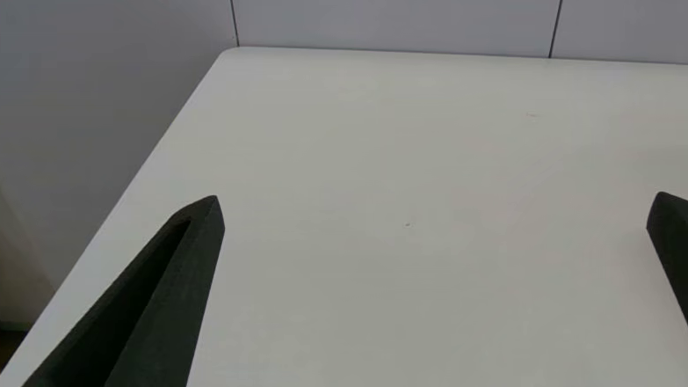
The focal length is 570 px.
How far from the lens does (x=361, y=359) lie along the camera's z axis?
1.153 feet

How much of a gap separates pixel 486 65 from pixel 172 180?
406mm

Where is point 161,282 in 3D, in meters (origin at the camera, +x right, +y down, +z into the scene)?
(-0.030, 0.015, 0.095)

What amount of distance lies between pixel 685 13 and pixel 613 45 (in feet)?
0.29

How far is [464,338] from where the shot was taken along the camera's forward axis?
0.36 m

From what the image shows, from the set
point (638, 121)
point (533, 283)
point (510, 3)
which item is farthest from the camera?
point (510, 3)

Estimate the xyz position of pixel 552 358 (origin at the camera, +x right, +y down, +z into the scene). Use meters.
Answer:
(0.134, 0.106, 0.347)

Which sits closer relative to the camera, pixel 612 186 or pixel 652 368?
pixel 652 368

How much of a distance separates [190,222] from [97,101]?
747mm

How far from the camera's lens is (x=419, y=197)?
48.5cm

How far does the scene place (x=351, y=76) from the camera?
670 mm

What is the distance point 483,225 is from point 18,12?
612 millimetres

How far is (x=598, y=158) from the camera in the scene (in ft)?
1.75

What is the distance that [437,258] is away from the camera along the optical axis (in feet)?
1.39

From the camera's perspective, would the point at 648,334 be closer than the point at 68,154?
Yes

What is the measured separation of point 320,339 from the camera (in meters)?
0.37

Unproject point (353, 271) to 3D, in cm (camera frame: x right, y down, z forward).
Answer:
(0.8, 5.7, 41.5)

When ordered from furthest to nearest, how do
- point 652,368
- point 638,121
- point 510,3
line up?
point 510,3 → point 638,121 → point 652,368

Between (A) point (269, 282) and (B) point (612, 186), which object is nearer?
(A) point (269, 282)

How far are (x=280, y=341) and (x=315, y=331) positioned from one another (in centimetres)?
2.3

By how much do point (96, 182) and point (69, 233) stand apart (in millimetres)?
122

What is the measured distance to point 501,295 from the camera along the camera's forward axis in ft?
1.29

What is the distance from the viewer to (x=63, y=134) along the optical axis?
0.82 m
